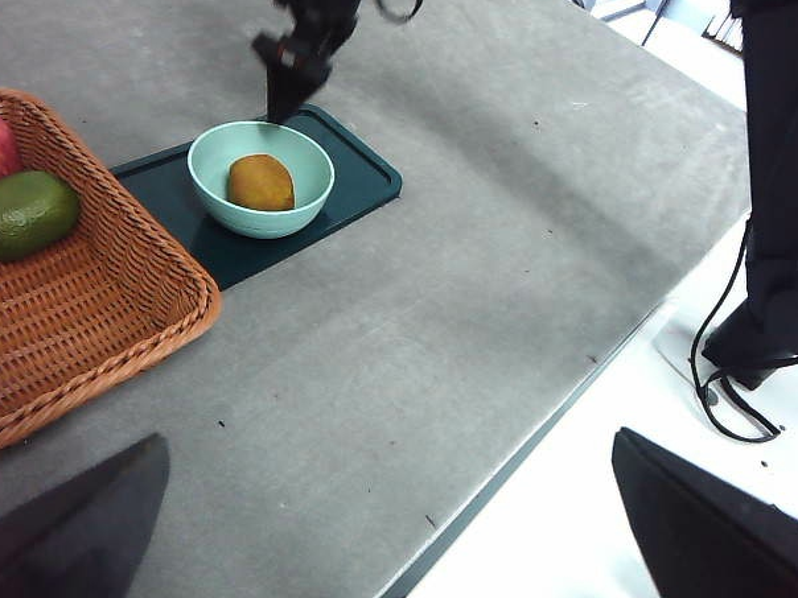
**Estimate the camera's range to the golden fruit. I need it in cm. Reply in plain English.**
From the viewpoint of this photo, the golden fruit is 51.2 cm away.

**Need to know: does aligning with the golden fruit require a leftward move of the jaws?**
yes

